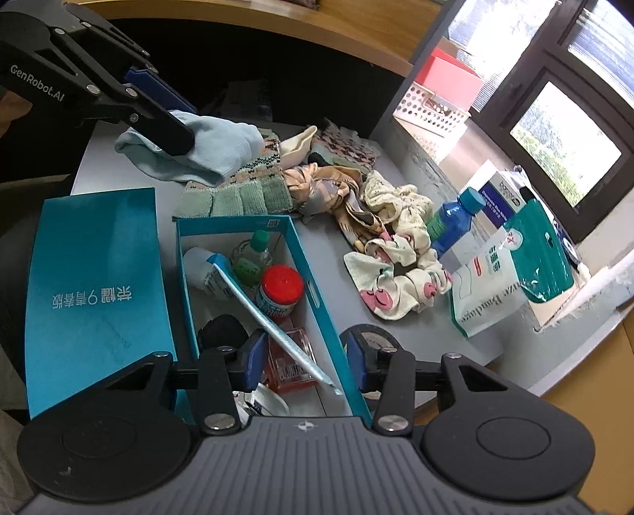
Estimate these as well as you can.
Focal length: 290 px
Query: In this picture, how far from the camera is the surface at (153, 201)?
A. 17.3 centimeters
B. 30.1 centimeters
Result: A. 17.3 centimeters
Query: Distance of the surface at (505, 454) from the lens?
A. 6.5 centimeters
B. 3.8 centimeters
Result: B. 3.8 centimeters
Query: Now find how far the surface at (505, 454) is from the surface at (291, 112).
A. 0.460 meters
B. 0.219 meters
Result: A. 0.460 meters
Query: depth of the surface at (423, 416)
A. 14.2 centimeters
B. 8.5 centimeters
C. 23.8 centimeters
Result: C. 23.8 centimeters
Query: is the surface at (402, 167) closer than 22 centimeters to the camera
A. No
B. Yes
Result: A. No
